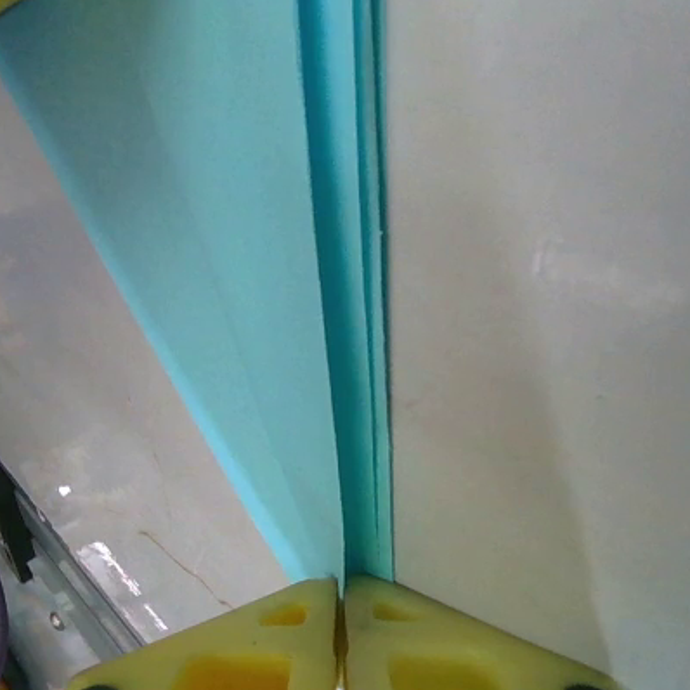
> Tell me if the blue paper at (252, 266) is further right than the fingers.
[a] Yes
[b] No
[b]
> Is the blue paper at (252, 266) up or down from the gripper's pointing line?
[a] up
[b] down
[a]
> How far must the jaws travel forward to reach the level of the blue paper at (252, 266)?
0.8cm
